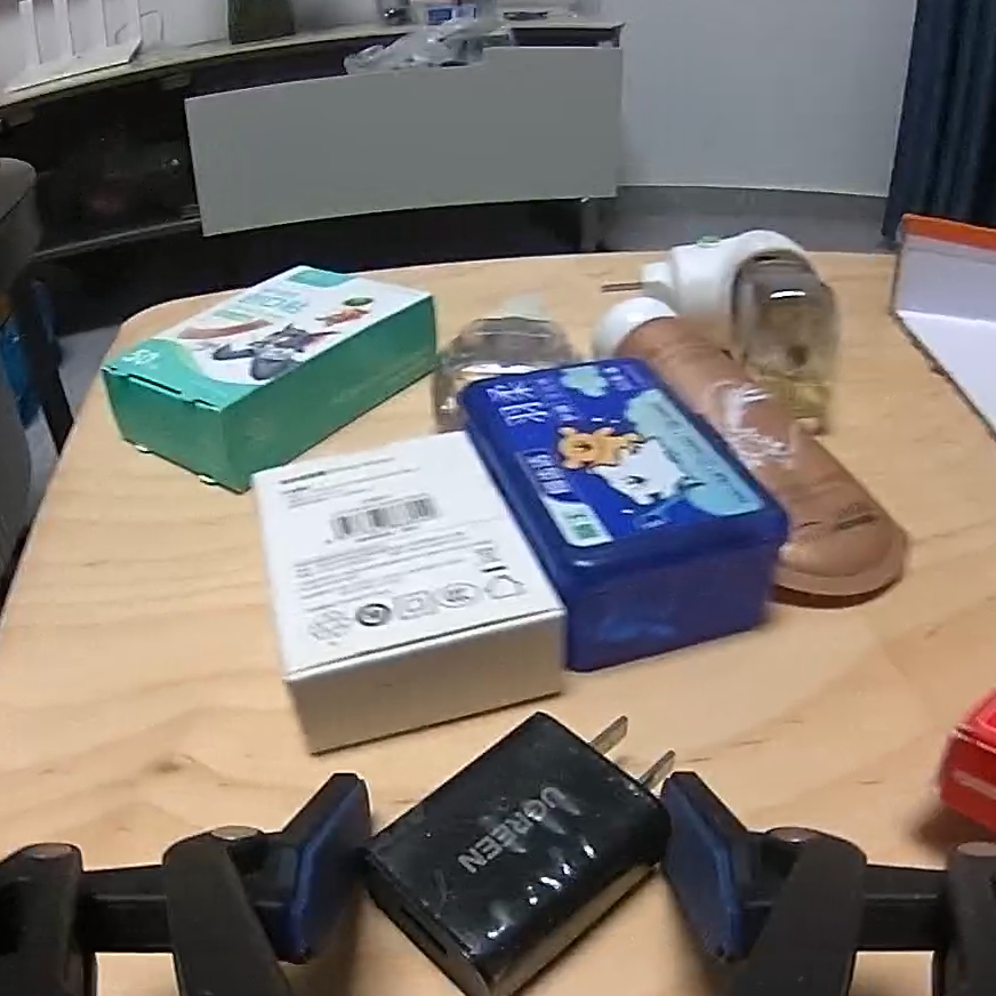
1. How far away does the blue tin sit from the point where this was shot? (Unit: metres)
It's 0.186 meters away.
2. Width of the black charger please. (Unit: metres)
Probably around 0.046 meters.
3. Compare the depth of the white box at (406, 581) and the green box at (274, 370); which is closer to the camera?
That's the white box.
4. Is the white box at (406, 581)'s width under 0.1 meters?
yes
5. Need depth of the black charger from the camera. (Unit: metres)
I'd say 0.132 meters.
